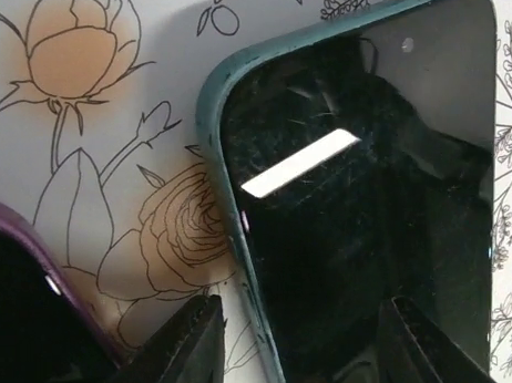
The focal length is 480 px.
In the gripper's camera frame: up or down to point at the teal case @ column 210, row 122?
=> Up.
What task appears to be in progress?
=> Possibly picking up a phone
Where is the teal case @ column 210, row 122 left-right relative to the gripper fingers, and how far?
=> 1.5cm to the left.
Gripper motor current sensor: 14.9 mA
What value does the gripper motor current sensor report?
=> The gripper motor current sensor reports 14.9 mA.
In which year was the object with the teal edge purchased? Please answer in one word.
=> Unknown
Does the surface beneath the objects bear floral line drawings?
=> Yes, it does.
